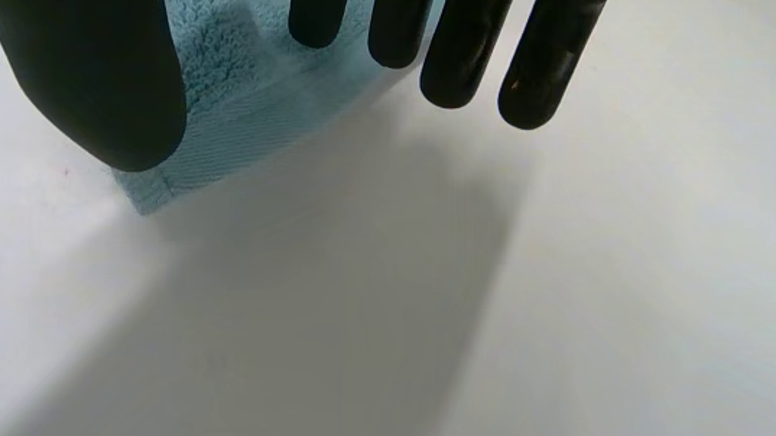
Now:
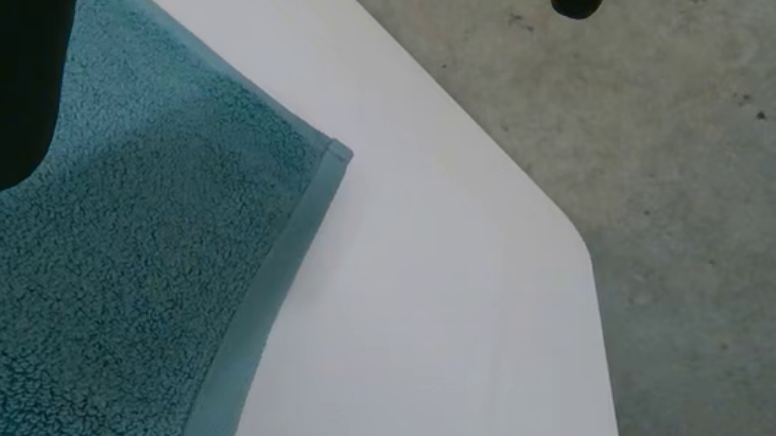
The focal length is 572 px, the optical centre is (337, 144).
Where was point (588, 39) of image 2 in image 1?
out of view
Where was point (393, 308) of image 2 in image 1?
[704, 91]
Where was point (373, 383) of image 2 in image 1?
[710, 142]
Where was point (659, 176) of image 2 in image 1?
out of view
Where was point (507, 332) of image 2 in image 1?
out of view
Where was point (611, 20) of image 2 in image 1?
out of view
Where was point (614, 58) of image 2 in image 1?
out of view
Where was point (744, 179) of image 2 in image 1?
out of view
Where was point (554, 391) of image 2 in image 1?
out of view
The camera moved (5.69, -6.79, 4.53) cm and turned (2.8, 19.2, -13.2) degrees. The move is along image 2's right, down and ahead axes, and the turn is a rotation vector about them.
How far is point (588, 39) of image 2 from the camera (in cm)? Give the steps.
Same point in image 1: out of view, so can't triangulate
Depth ≈ 57.0 cm
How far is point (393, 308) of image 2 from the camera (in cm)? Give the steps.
Same point in image 1: (704, 91)
Lens distortion: small
Without the rotation = (704, 91) rotated by (-2.8, -19.2, 13.2) degrees = (474, 178)
Parallax in y = 178 − 308 = -130 px
Pixels from centre = 178 − 144 = 34 px
Depth = (focal length × move down − pixels from centre × move ahead) ÷ parallax = (572 × (-6.79) − 34 × 4.53) ÷ (-130) = (-3883.88 − 154.02) ÷ (-130) = -4037.9 ÷ (-130) = 31.1 cm
